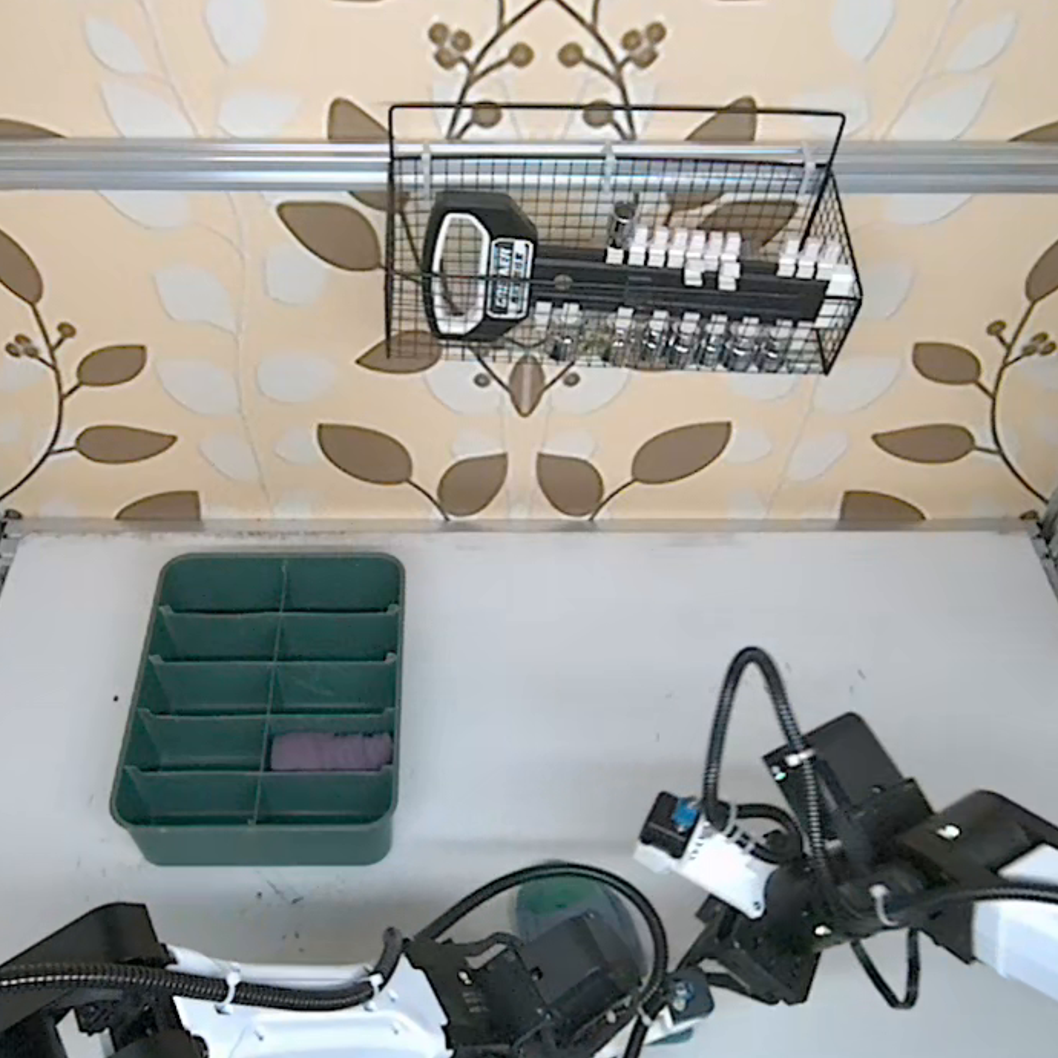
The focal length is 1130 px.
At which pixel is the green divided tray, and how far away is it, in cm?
(267, 644), 104.8 cm
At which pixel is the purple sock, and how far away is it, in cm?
(298, 750), 98.2 cm
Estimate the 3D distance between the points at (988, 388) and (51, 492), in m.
0.98
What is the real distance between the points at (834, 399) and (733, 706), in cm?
55.1
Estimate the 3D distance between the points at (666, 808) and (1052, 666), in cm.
59.9
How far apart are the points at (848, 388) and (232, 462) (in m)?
0.64
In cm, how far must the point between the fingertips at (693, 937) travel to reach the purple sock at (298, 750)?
37.0
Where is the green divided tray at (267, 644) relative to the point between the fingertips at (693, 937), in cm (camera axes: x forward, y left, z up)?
22.6, 34.8, 21.3
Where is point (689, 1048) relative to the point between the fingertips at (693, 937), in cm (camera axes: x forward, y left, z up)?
3.5, -0.4, -9.3
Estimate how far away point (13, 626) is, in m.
1.17
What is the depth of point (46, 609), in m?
1.17
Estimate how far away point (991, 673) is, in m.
1.11
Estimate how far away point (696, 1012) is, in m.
0.74
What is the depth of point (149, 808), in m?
0.99
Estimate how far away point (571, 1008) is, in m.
0.67
